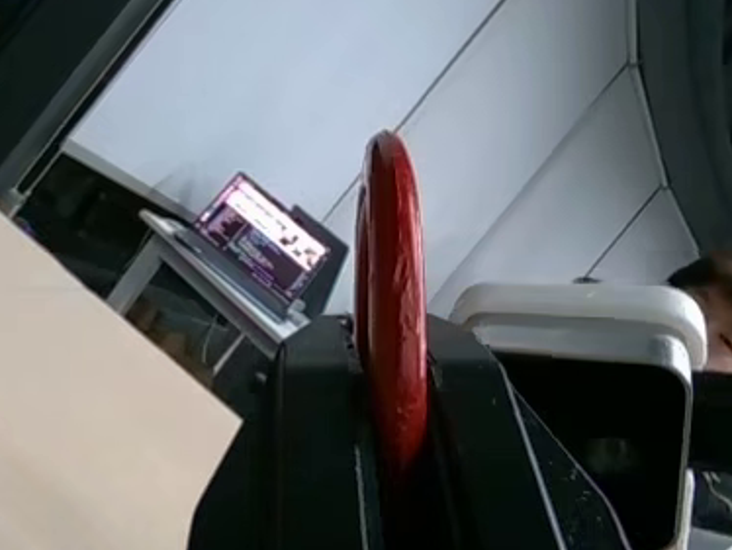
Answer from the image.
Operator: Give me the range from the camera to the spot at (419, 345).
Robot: 0.071 m
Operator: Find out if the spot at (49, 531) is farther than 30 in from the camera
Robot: No
